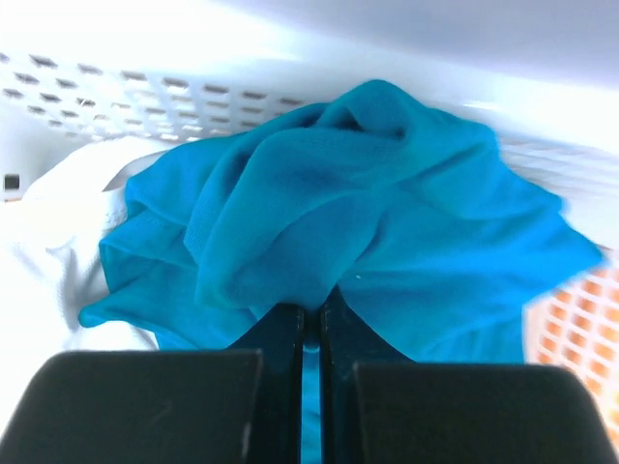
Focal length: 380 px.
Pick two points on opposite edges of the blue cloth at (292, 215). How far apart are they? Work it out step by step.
Real size ≈ 18.9 cm
Endpoints: (128, 208), (570, 229)
Size in pixels = √((570 − 128)² + (229 − 208)²) = 442 px
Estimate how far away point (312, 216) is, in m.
0.118
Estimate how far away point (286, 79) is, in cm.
10.0
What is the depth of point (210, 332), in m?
0.156
